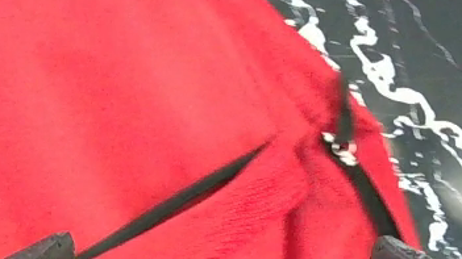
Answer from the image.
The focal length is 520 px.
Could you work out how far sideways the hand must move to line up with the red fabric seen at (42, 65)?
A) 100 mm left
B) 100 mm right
A
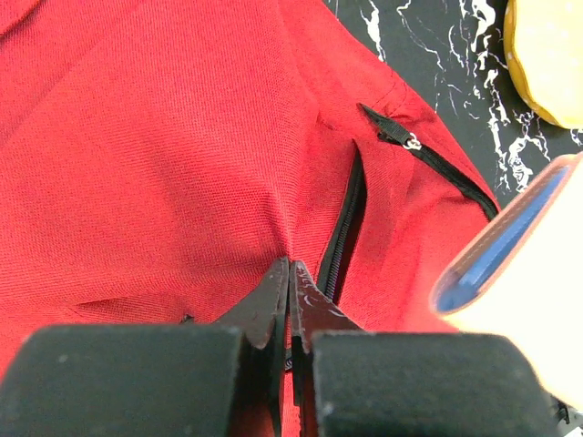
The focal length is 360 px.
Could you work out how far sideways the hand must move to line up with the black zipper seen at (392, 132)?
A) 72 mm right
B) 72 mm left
A
